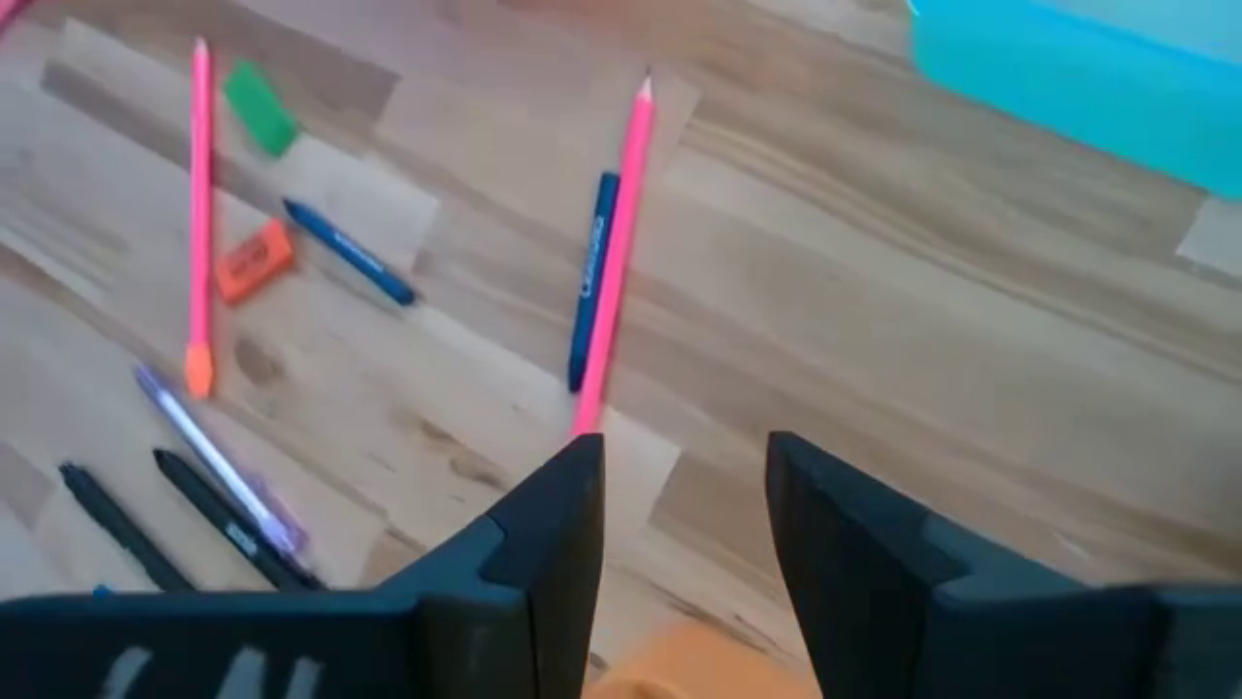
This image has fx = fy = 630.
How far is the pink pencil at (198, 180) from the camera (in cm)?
33.3
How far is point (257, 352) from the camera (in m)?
0.306
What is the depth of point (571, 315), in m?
0.260
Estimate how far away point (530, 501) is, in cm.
7.8
